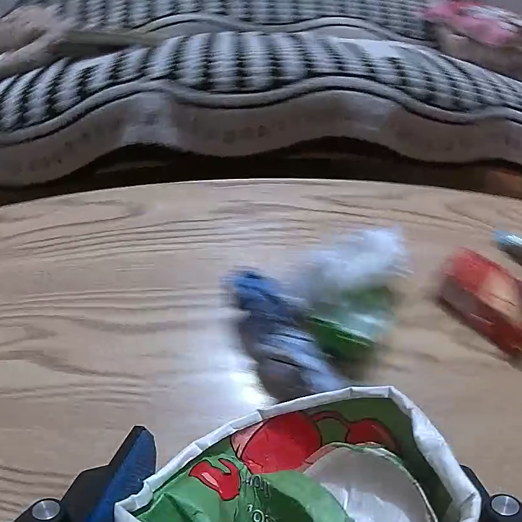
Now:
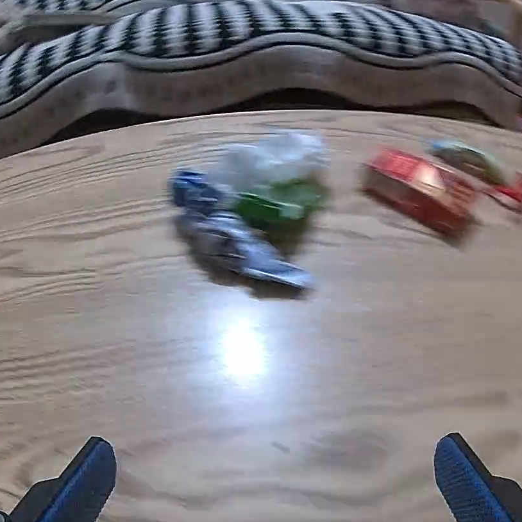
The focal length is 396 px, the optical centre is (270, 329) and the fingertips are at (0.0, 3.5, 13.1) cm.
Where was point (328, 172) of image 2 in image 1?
[403, 280]
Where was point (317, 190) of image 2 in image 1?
[389, 299]
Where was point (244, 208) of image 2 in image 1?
[317, 332]
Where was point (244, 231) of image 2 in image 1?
[315, 358]
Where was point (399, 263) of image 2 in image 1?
[468, 395]
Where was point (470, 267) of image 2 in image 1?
out of view
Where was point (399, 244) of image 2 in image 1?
[468, 369]
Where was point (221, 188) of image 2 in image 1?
[293, 302]
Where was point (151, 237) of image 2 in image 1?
[207, 344]
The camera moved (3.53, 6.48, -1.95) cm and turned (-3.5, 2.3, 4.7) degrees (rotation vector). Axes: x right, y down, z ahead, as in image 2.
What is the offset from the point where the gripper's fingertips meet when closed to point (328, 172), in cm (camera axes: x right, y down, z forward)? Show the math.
Match in image 1: (403, 280)
Lens distortion: too large to triangulate
Depth ≈ 33.0 cm
Right of the camera ≈ 5.2 cm
Down from the camera ≈ -14.0 cm
From the fingertips = (right, down, depth) - fingertips = (5.2, -14.0, 33.0) - (0.0, 3.5, 13.1) = (5.2, -17.5, 19.9) cm
Between the fingers? no
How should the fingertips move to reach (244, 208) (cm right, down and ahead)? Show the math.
Match in image 1: (317, 332)
Lens distortion: small
Corrected for the turn = (317, 332) rotated by (3.5, -2.3, -4.7) degrees = (300, 305)
Shift in y = 305 - 208 = 97 px
Pixels from centre = 305 - 329 = -24 px
Depth = (focal length * move down - pixels from centre * move ahead) / shift = (396 * 6.48 - (-24) * (-1.95)) / 97 = (2566.08 - 46.8) / 97 = 2519.28 / 97 = 26.0 cm
Right of the camera ≈ -1.8 cm
Down from the camera ≈ -8.2 cm
From the fingertips = (right, down, depth) - fingertips = (-1.8, -8.2, 26.0) - (0.0, 3.5, 13.1) = (-1.8, -11.7, 12.9) cm
Between the fingers? no
